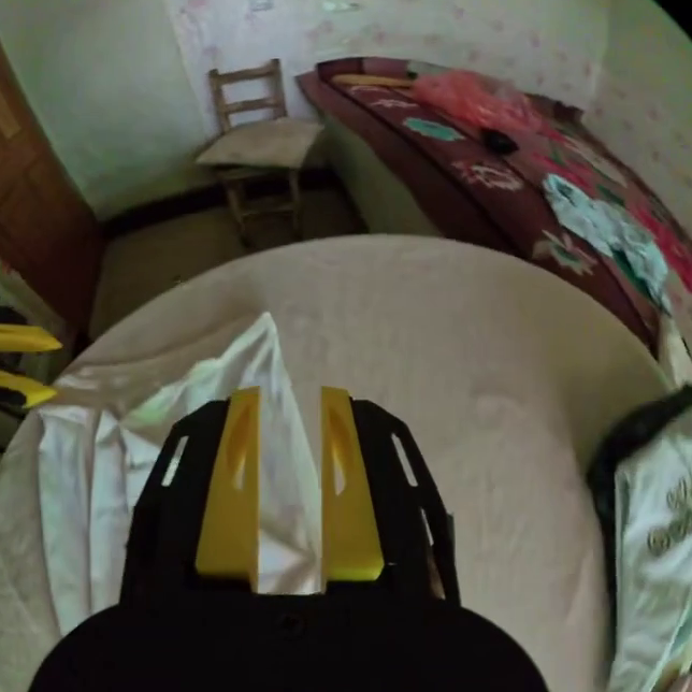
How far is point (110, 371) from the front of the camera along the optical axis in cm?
24.5

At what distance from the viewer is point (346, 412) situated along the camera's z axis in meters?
0.102

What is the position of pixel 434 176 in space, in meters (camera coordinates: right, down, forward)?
(0.235, -0.428, 0.706)

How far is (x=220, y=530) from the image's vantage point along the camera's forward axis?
0.056 metres

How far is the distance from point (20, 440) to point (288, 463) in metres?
0.314

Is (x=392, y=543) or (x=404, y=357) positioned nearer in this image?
(x=392, y=543)

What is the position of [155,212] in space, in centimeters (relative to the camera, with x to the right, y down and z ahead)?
(-113.7, -89.1, 156.3)

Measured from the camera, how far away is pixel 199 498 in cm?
6.3

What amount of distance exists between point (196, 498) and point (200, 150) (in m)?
1.899

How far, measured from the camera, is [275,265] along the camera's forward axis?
0.332 m

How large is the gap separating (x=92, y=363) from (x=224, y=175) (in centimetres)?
117.8

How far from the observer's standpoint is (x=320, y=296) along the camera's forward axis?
0.310m

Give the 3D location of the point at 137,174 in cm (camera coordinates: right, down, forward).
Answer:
(-113.8, -106.2, 134.7)

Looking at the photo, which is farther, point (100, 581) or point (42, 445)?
point (42, 445)

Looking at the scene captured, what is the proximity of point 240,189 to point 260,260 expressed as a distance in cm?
125.0

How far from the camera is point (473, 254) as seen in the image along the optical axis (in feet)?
1.218

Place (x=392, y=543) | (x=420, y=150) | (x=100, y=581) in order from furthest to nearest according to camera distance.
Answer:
1. (x=420, y=150)
2. (x=100, y=581)
3. (x=392, y=543)

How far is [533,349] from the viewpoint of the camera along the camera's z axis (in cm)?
30.0

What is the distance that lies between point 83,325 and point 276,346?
1468 mm

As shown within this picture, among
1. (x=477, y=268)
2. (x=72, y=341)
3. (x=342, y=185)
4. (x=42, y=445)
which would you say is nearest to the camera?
(x=42, y=445)

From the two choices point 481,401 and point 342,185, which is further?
point 342,185

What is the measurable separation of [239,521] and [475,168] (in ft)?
2.770

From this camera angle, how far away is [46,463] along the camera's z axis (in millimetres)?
179
